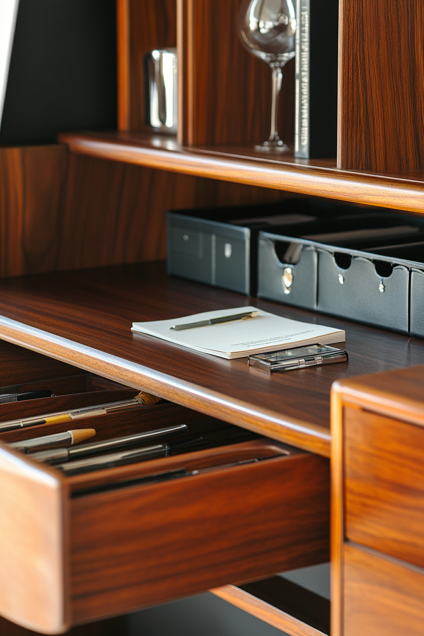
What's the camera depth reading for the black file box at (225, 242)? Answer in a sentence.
Seen from the camera, the black file box at (225, 242) lies at a depth of 159 centimeters.
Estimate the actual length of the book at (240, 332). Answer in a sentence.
The maximum extent of the book at (240, 332) is roughly 21 centimeters.
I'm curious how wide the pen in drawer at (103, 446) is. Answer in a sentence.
Measured across, the pen in drawer at (103, 446) comes to 1 centimeter.
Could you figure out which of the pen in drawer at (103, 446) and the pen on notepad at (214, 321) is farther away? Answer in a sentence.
When the pen in drawer at (103, 446) and the pen on notepad at (214, 321) are compared by camera distance, the farther is the pen on notepad.
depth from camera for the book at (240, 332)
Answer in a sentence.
The distance between the lens and the book at (240, 332) is 135 centimeters.
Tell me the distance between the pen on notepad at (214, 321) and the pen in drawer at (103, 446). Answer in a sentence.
Between the pen on notepad at (214, 321) and the pen in drawer at (103, 446), the distance is 26 centimeters.
